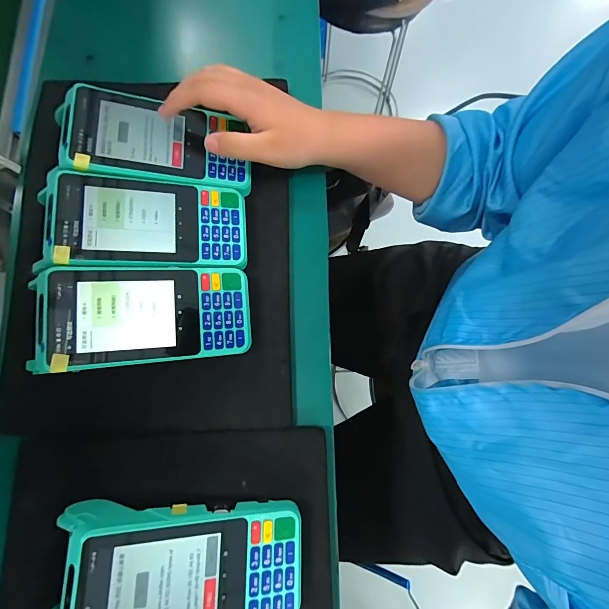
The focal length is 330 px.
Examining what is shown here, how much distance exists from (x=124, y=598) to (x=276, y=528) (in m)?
0.10

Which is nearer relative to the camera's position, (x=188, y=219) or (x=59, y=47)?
(x=188, y=219)

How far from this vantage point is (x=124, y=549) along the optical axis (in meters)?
0.21

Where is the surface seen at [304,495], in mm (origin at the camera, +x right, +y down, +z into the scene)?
(0, 153, 265)

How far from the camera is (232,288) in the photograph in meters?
0.28

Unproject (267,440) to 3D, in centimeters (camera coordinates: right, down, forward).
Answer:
(-3.1, 11.2, 27.3)

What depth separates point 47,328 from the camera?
0.757ft

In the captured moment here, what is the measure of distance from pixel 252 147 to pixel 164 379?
0.21 metres

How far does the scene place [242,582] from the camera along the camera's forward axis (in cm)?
22.8

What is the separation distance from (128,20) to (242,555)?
0.72 metres

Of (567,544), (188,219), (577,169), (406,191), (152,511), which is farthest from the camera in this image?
(406,191)

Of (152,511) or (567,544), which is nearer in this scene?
(567,544)

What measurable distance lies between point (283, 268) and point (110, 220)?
0.14 metres

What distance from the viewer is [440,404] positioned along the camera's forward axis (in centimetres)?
23.3

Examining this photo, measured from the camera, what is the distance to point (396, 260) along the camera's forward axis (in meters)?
0.48

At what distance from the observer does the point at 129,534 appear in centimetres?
21.1

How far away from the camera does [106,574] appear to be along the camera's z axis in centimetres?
20.3

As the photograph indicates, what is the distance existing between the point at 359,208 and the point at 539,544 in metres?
0.55

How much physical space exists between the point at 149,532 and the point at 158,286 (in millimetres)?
168

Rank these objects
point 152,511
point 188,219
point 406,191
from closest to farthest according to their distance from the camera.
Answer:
1. point 152,511
2. point 188,219
3. point 406,191

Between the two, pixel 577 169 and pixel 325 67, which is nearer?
pixel 577 169

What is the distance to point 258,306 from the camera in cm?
30.4

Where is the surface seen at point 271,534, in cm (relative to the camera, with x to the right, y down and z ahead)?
(-2.4, 16.6, 23.9)
